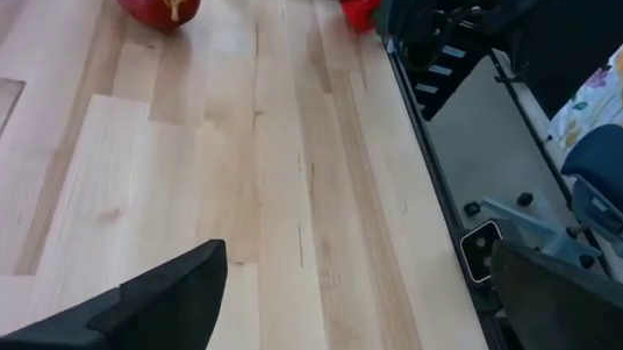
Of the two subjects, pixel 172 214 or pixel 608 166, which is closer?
pixel 172 214

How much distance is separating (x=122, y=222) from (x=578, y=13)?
2.85 meters

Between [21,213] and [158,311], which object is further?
[21,213]

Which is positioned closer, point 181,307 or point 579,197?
point 181,307

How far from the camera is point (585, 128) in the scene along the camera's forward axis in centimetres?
201.1

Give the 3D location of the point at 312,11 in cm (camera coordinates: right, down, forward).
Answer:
(0.1, -22.1, 51.6)

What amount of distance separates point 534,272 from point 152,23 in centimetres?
38.3

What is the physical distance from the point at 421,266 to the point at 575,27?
266.7cm

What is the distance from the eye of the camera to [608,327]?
6.4 centimetres

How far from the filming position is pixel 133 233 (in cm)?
25.6

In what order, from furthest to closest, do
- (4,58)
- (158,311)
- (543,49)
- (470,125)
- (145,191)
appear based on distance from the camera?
1. (543,49)
2. (470,125)
3. (4,58)
4. (145,191)
5. (158,311)

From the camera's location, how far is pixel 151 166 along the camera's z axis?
11.46 inches

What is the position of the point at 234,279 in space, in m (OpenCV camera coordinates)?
(-0.053, 0.073, 0.260)

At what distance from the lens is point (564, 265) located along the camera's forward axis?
0.08m

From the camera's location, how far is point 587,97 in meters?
2.05

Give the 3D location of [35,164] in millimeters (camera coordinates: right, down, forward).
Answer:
(-187, -7, 262)

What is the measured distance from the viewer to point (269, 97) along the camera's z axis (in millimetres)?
383

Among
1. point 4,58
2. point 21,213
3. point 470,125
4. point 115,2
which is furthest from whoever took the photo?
point 470,125

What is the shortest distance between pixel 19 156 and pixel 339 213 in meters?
0.24

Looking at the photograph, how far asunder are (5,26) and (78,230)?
0.20m

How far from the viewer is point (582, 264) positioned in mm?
1592

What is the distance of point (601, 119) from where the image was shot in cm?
192.2

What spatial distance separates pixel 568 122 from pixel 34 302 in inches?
101.65
